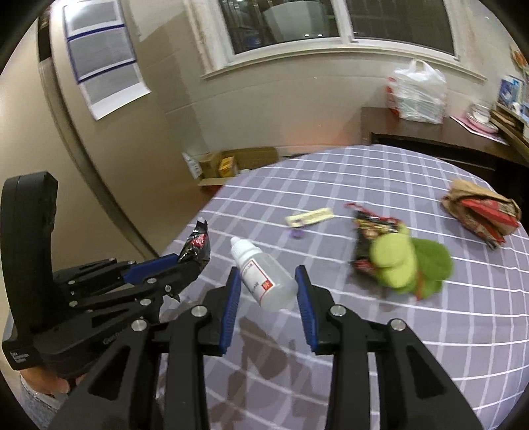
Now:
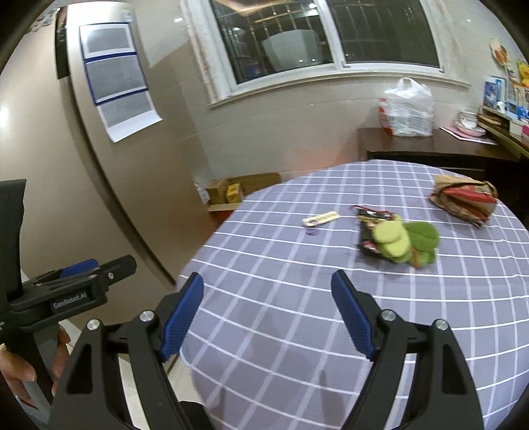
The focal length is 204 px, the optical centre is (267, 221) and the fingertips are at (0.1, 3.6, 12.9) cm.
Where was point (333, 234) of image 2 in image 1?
[322, 240]
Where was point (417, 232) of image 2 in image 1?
[426, 254]
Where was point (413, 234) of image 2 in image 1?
[421, 254]
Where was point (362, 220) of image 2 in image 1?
[360, 226]
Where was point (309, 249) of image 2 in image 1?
[292, 259]
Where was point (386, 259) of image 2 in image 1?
[382, 283]
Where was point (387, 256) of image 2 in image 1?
[386, 286]
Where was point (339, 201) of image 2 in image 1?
[334, 195]
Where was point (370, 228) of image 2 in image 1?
[369, 238]
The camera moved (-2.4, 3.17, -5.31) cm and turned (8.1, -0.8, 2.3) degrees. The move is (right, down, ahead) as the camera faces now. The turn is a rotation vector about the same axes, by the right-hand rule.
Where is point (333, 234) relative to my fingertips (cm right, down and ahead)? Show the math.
Same point in image 1: (322, 240)
Lens distortion: small
With the camera's turn undone = (322, 240) rotated by (-8.1, 0.8, -2.3) degrees = (328, 267)
Disparity in y = 267 - 234 = 33 px
Pixels from centre = 267 - 221 = 46 px
Depth = (focal length · move down - pixels from centre · move ahead) / disparity = (204 · 3.17 - 46 · (-5.31)) / 33 = (646.68 - (-244.26)) / 33 = 890.94 / 33 = 27.0 cm
Right of the camera ≈ 9.0 cm
Down from the camera ≈ 1.7 cm
Offset = (right, down, depth) - fingertips = (9.0, 1.7, 27.0) - (0.1, 3.6, 12.9) = (8.9, -1.9, 14.1) cm
Would the fingertips close on that exact spot? no
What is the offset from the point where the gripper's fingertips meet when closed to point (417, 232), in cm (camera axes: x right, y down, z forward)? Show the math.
Same point in image 1: (426, 254)
Lens distortion: too large to triangulate
Estimated depth ≈ 19.2 cm
Right of the camera ≈ 17.7 cm
Down from the camera ≈ 1.3 cm
Offset = (right, down, depth) - fingertips = (17.7, 1.3, 19.2) - (0.1, 3.6, 12.9) = (17.6, -2.3, 6.3) cm
Would the fingertips close on that exact spot? no
